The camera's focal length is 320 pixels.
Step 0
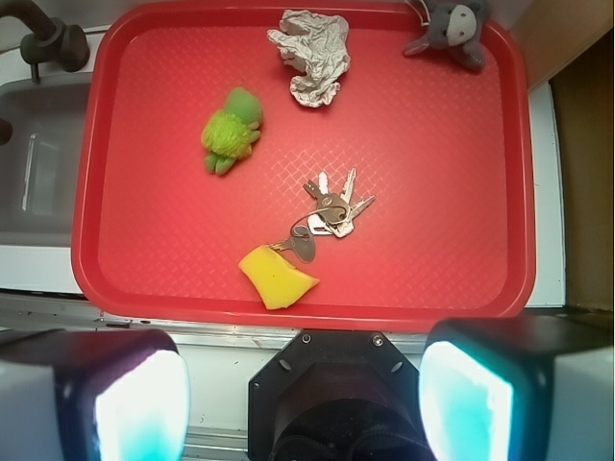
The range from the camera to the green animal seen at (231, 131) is 28.8 cm.
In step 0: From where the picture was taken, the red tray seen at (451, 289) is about 29.0 cm away.
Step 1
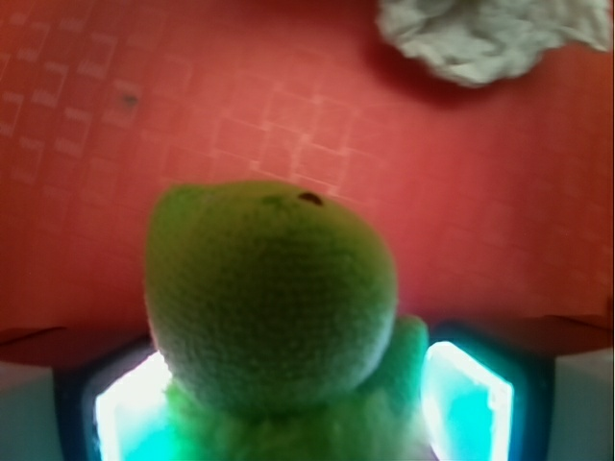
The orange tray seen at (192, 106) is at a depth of 7.3 cm.
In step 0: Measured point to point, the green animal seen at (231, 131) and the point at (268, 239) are 10.5 cm apart.
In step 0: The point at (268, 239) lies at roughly 29.6 cm from the camera.
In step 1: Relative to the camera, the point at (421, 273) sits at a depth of 7.8 cm.
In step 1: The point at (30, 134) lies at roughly 7.0 cm from the camera.
